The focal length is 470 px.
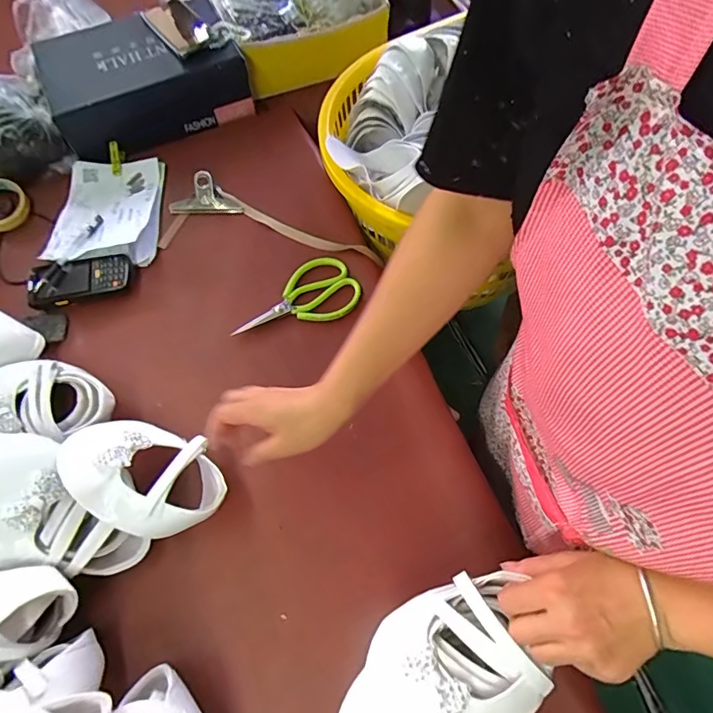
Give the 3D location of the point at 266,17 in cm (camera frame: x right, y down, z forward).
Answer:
(-16.2, -61.0, 84.0)

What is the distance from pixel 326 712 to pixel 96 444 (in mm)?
383

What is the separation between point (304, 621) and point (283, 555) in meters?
0.073

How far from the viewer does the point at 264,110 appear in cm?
90.0

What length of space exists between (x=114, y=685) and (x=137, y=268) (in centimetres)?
53.4

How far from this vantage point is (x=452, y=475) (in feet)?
1.951

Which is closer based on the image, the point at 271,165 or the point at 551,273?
the point at 551,273

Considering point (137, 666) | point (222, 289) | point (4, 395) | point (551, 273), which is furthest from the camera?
point (222, 289)

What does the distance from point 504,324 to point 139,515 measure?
2.709 ft

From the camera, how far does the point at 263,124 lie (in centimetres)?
85.9

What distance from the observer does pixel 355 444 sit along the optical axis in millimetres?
589

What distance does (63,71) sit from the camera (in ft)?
2.893

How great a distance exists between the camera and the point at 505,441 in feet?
2.007

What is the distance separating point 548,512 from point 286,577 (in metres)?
0.307

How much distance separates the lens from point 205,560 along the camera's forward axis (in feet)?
1.744

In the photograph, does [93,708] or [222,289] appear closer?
[93,708]

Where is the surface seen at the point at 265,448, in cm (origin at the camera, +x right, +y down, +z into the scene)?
(-9.4, 9.5, 48.3)

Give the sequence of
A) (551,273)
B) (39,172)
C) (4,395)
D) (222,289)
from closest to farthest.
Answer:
(551,273) < (4,395) < (222,289) < (39,172)

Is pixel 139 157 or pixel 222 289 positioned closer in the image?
pixel 222 289

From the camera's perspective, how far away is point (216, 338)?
0.662 meters

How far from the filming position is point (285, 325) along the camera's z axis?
2.198ft

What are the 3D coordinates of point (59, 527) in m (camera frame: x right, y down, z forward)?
(-0.312, 0.179, 0.489)

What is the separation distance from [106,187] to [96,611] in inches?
25.15
